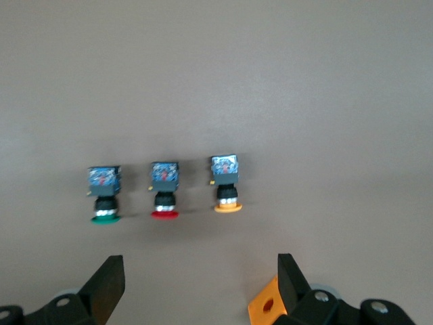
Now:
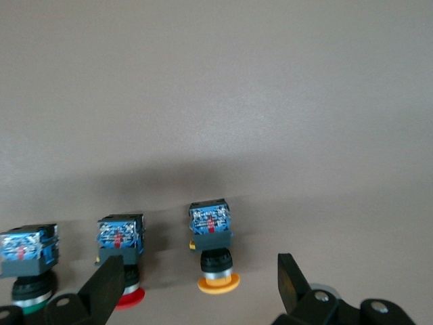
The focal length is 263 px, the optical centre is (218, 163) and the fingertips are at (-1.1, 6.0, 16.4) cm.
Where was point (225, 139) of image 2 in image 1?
[236, 114]
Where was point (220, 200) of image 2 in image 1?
[231, 154]
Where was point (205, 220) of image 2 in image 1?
[221, 165]
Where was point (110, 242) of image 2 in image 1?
[159, 177]
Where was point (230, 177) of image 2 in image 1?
[238, 139]
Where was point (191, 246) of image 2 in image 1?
[211, 182]
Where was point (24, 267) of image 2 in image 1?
[103, 190]
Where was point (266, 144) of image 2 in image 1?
[265, 119]
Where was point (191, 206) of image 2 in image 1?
[212, 156]
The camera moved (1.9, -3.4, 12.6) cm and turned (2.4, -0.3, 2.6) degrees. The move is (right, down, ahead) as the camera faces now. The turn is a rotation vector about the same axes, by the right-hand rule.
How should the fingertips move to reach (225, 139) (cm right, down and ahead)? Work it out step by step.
In image 1: (236, 114)
Lens distortion: small, but the shift is too small to rely on once the turn is undone
Depth by eye ≈ 25.8 cm
Right of the camera = (x - centre x) · depth / focal length = (225 - 218) · 25.8 / 263 = 0.7 cm
Down from the camera = (y - centre y) · depth / focal length = (139 - 163) · 25.8 / 263 = -2.4 cm
Offset = (right, down, depth) - fingertips = (0.7, -2.4, 25.8) - (-1.1, 6.0, 16.4) = (1.8, -8.4, 9.4) cm
Between the fingers? no
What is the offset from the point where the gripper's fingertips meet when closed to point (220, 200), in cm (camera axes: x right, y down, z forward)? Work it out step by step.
In image 1: (231, 154)
Lens distortion: small
Corrected for the turn = (231, 154) rotated by (-2.4, 0.3, -2.6) degrees = (232, 164)
Disparity in y = 164 - 200 = -36 px
Pixels from centre = 164 - 163 = 1 px
Depth = (focal length · move down - pixels from centre · move ahead) / disparity = (263 · (-3.4) - 1 · 12.6) / (-36) = (-894.2 - 12.6) / (-36) = -906.8 / (-36) = 25.2 cm
Right of the camera = (x - centre x) · depth / focal length = (220 - 218) · 25.2 / 263 = 0.2 cm
Down from the camera = (y - centre y) · depth / focal length = (200 - 163) · 25.2 / 263 = 3.5 cm
Offset = (right, down, depth) - fingertips = (0.2, 3.5, 25.2) - (-1.1, 6.0, 16.4) = (1.3, -2.5, 8.8) cm
Between the fingers? no
